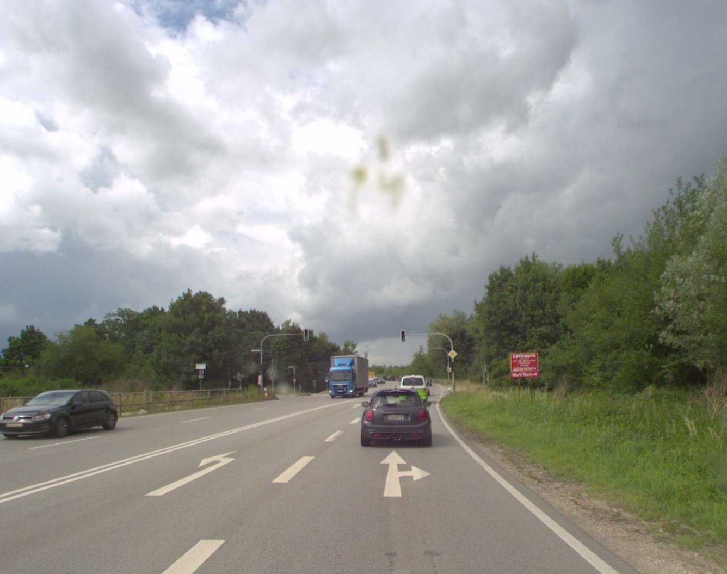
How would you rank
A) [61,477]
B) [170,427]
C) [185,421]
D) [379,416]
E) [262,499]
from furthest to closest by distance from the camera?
1. [185,421]
2. [170,427]
3. [379,416]
4. [61,477]
5. [262,499]

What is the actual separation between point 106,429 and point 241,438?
274 inches

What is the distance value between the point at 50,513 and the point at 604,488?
7.15 meters

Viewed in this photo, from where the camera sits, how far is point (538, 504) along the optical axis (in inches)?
243

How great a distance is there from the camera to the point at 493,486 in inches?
290

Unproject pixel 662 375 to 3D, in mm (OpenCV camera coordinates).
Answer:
(10785, 3182, 18657)

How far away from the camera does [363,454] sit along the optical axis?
1095 cm

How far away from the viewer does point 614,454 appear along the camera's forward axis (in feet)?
30.2

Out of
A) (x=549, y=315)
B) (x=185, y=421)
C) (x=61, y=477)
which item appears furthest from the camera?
(x=549, y=315)

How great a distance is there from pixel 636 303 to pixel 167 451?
616 inches

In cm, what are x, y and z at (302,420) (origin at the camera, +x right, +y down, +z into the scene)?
(-251, 545, 2117)

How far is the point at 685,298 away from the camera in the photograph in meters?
15.4

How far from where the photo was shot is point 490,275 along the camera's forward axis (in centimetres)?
4301

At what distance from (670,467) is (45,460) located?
1180 cm

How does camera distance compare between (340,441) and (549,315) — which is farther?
(549,315)

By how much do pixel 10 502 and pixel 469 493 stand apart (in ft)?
20.2

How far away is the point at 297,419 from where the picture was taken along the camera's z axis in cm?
2234

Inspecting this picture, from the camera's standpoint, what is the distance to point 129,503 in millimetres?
6503

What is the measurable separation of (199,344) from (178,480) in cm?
3979

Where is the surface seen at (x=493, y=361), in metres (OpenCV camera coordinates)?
(10.09, 5.80, 40.70)

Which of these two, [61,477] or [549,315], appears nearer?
[61,477]

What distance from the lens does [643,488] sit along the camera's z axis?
680 cm

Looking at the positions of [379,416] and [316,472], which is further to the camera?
[379,416]
